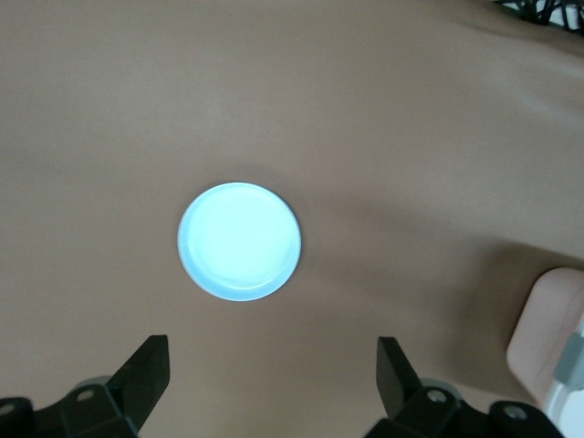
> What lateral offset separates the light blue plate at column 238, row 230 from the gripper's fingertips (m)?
left: 0.078 m
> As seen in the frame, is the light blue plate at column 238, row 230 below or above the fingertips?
above
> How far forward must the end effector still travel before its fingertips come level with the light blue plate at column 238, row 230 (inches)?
15.4 in
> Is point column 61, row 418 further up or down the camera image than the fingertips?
down
